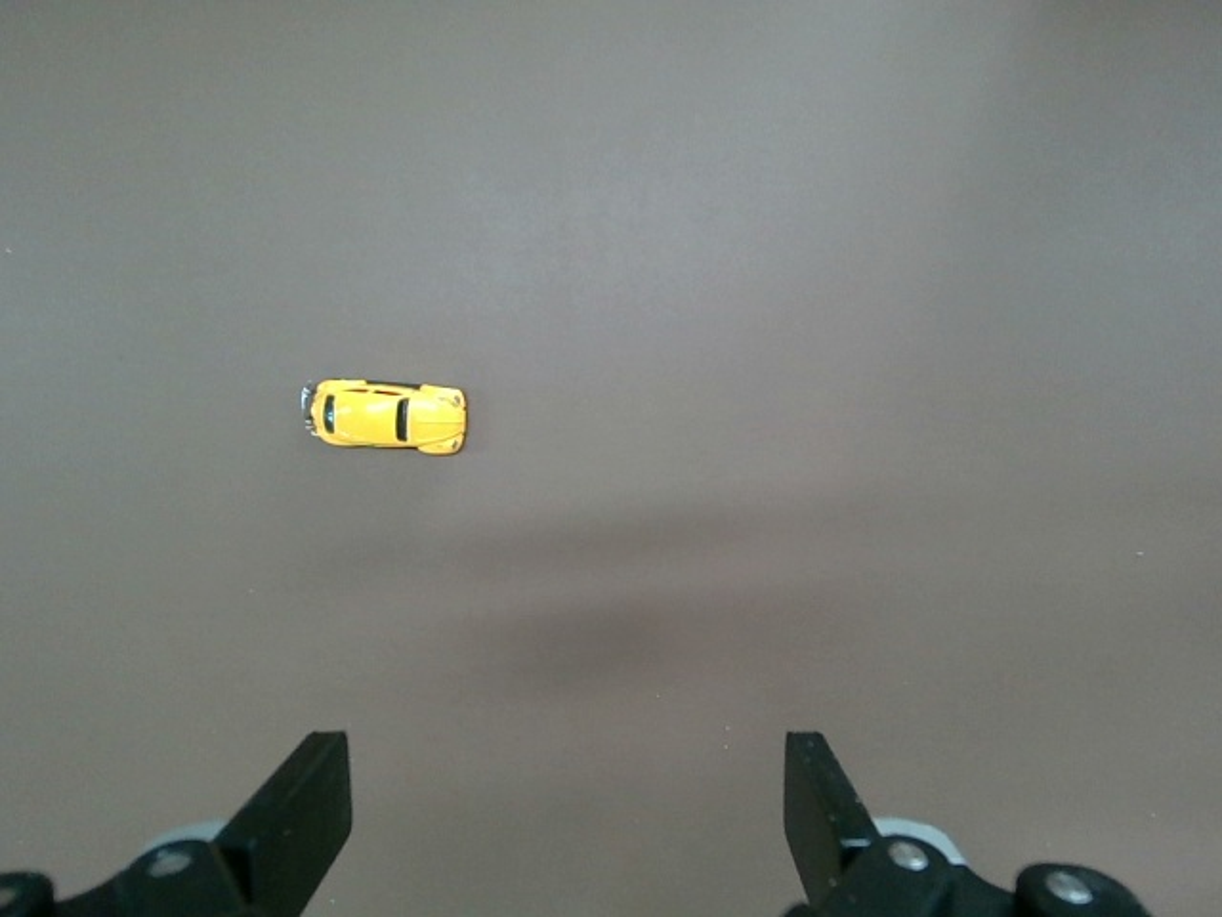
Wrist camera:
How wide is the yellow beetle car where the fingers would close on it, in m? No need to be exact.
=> The yellow beetle car is roughly 0.04m across.
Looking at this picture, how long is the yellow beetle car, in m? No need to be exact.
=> The physical length of the yellow beetle car comes to roughly 0.12m.
